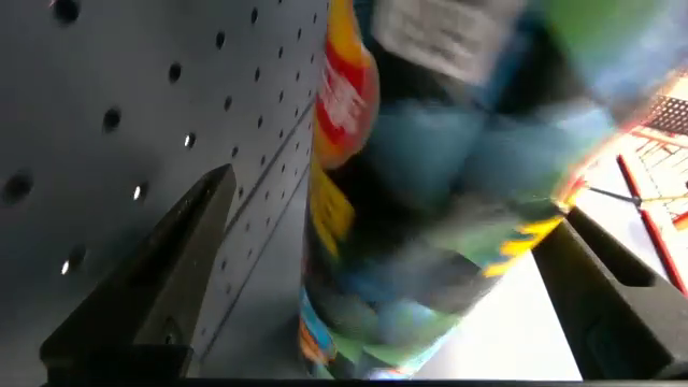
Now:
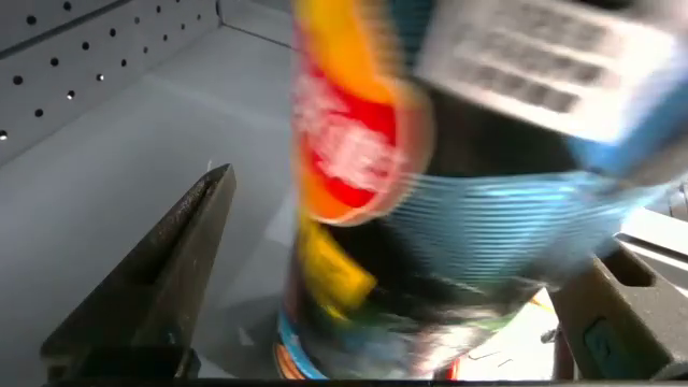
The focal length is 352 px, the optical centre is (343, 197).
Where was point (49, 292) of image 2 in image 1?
out of view
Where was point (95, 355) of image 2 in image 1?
on the gripper
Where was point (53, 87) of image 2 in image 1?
[243, 255]
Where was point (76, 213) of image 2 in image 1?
out of view
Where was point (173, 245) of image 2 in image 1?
on the gripper
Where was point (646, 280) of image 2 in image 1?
on the gripper
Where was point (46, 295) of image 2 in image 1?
out of view
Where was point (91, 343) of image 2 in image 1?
on the gripper
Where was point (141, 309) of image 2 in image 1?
on the gripper
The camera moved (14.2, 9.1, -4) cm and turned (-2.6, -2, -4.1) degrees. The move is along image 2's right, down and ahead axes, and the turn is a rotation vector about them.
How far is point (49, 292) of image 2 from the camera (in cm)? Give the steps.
Same point in image 1: out of view, so can't triangulate
Estimated depth ~ 16.9 cm
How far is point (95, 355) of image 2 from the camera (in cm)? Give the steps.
Same point in image 1: it moves with the camera, so can't triangulate
Estimated depth ~ 6.1 cm
